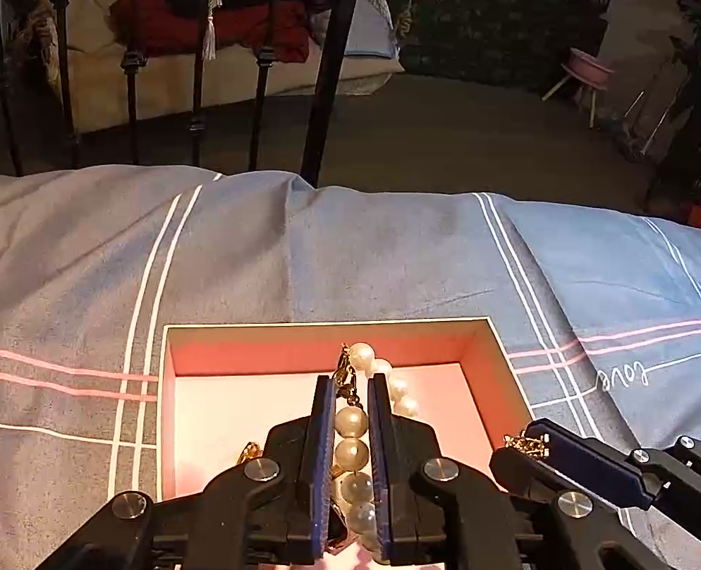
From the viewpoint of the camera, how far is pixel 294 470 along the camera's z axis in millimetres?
81

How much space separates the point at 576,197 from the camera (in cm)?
164.7

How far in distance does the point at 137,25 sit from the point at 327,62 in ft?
2.20

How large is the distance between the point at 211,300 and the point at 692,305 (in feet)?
1.70

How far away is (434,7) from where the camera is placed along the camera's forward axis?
191.9 cm

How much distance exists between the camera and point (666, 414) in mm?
270

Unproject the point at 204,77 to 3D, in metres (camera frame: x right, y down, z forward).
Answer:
(-0.392, -0.552, 1.016)

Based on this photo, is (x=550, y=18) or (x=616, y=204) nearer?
(x=616, y=204)

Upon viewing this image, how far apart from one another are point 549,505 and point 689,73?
2857 millimetres

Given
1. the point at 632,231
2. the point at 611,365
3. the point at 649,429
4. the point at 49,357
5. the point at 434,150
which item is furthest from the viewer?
the point at 434,150

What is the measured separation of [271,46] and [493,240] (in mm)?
483

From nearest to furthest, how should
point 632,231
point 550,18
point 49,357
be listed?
point 49,357, point 632,231, point 550,18

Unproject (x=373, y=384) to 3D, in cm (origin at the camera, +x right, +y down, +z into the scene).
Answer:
(0.6, 2.6, 11.3)

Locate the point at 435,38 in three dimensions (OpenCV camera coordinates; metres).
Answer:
(0.461, -1.338, 2.056)

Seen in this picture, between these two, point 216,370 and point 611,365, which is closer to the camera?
point 216,370

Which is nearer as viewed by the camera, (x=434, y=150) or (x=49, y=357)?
(x=49, y=357)

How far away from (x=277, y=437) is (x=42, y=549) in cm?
17.6

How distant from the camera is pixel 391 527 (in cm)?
6.6

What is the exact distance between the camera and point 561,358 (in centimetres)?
31.9

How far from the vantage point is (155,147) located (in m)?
1.11

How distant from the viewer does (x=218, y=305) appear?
28.2 cm

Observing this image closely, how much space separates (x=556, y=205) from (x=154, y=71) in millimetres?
992

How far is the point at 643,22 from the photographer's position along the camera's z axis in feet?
6.71
